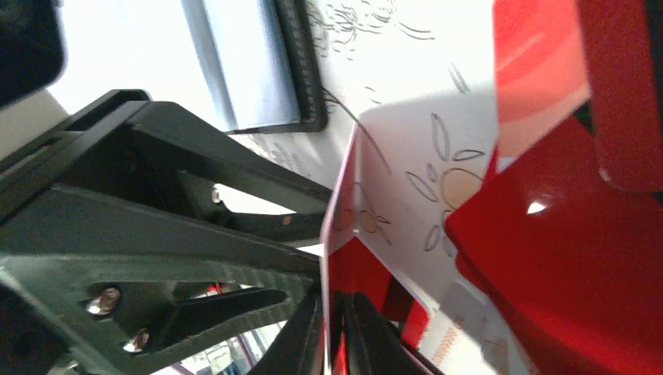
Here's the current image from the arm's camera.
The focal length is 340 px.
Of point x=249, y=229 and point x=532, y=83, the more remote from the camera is point x=249, y=229.
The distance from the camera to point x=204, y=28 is 160 mm.
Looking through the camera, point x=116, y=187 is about 106 mm away.
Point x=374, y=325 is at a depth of 70 mm.
